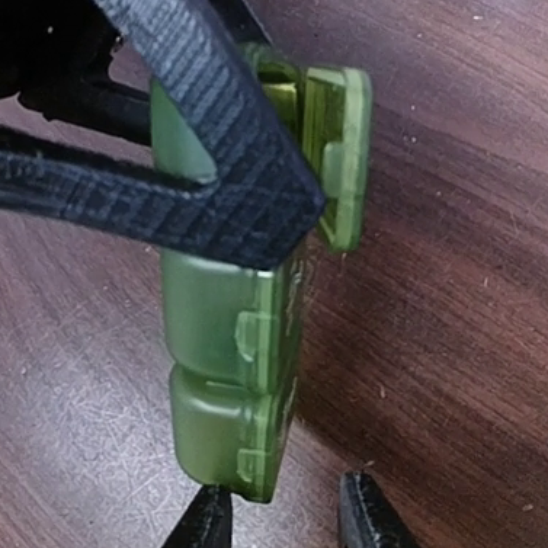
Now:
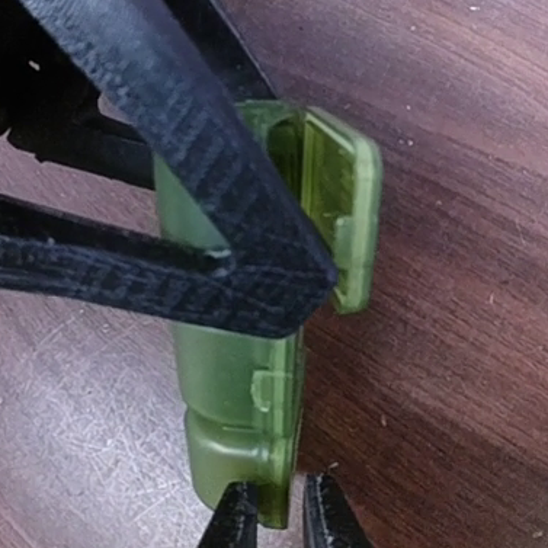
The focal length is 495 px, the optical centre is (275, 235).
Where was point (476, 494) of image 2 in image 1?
[468, 465]
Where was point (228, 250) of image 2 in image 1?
moved
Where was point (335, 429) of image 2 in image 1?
[337, 399]
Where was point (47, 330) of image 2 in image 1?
[71, 305]
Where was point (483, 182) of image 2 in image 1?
[480, 176]
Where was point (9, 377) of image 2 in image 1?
[33, 349]
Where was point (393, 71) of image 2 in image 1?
[399, 75]
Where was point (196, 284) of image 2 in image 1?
moved
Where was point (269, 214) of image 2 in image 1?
moved
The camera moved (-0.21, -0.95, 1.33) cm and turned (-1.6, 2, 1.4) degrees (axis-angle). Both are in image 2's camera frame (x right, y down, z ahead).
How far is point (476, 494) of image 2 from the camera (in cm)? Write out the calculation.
Match in image 1: (468, 465)
Lens distortion: too large to triangulate
Depth by eye ≈ 11.5 cm
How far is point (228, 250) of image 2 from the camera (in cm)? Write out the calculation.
Match in image 1: it moved, so can't triangulate
Depth by eye ≈ 6.8 cm
